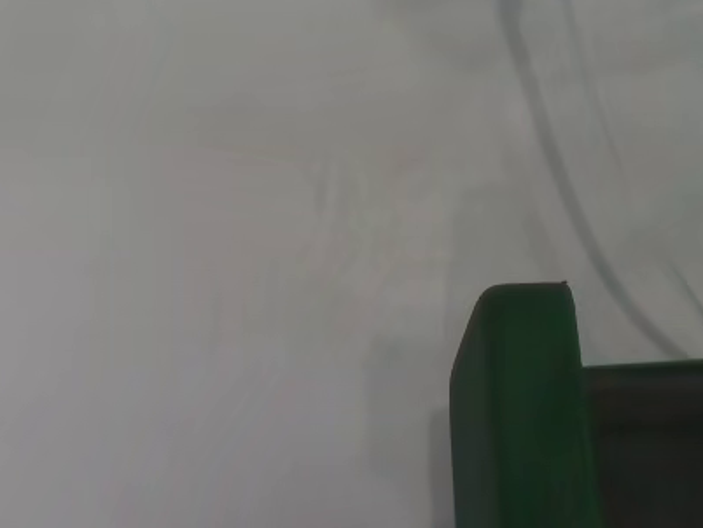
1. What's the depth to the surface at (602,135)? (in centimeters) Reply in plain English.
The surface at (602,135) sits about 30.3 cm away.
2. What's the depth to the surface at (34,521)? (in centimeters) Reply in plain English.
The surface at (34,521) sits about 32.8 cm away.
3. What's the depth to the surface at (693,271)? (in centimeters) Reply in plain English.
The surface at (693,271) sits about 28.5 cm away.
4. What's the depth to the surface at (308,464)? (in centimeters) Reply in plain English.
The surface at (308,464) sits about 30.5 cm away.
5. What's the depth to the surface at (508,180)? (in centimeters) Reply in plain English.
The surface at (508,180) sits about 30.8 cm away.
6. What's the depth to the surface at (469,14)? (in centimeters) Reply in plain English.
The surface at (469,14) sits about 32.7 cm away.
